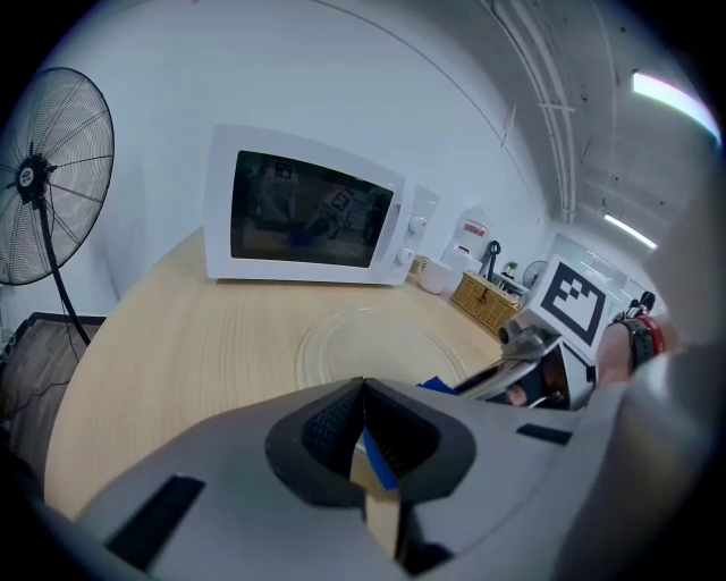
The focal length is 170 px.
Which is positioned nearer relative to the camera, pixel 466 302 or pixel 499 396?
pixel 499 396

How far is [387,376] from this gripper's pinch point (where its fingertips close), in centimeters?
11.2

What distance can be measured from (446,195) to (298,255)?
1443 millimetres

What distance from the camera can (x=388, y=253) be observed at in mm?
355

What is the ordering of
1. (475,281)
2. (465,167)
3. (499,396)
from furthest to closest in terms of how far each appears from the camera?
(465,167)
(475,281)
(499,396)

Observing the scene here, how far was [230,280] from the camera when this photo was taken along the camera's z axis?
27.8cm

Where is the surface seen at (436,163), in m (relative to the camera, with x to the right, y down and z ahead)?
(0.542, -0.957, 1.038)

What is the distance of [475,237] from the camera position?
4.549ft

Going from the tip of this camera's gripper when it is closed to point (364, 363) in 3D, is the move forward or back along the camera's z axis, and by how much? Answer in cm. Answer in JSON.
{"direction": "forward", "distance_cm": 10.4}

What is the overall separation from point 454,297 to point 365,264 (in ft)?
1.11

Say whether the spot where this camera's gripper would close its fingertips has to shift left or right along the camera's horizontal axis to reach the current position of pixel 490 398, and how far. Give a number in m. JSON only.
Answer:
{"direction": "right", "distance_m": 0.086}

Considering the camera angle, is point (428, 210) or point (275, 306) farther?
point (428, 210)

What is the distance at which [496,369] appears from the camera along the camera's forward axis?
0.438ft

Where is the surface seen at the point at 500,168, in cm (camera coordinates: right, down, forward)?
(150.9, -136.5, 132.6)

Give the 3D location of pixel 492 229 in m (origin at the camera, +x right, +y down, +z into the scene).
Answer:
(1.256, -0.612, 1.373)

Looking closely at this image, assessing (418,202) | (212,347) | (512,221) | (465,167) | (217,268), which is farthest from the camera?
(512,221)

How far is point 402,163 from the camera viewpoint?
0.95 metres

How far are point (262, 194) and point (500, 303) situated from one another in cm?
59.2

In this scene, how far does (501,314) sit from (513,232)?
2803mm

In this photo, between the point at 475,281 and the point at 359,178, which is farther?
the point at 475,281

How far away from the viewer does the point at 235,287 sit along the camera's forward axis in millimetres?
266

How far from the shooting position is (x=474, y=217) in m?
1.36

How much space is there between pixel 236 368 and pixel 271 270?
185 millimetres

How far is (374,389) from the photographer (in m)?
0.09

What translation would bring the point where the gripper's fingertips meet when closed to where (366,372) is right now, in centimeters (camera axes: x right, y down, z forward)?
(-0.3, 4.6, 9.2)

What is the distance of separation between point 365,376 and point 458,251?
1663 mm

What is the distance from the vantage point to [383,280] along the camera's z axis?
420 mm
